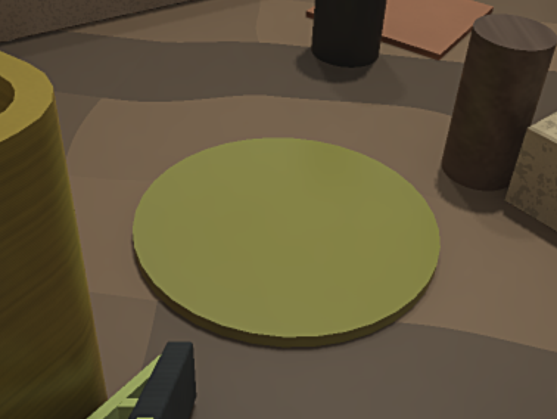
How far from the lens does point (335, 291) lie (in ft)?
0.635

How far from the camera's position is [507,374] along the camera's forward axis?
17.8 cm

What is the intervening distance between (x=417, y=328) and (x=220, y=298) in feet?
0.177

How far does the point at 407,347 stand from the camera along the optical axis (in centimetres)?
18.4

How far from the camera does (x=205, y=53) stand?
309 mm

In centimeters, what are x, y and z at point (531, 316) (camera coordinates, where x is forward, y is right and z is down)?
(19.5, 7.1, 3.0)

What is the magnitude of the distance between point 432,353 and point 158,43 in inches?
7.69

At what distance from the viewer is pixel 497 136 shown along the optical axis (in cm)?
22.6

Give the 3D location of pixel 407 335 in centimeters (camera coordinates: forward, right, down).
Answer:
(18.7, 3.5, 3.4)

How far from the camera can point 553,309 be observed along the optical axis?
7.76 inches

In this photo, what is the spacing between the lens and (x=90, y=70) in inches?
11.50

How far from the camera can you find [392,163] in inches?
9.87

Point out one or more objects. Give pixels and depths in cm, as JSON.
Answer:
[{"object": "cylinder", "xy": [497, 99], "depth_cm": 21.9}, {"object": "coaster", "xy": [286, 242], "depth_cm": 20.8}, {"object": "tile", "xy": [426, 18], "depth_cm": 34.5}]
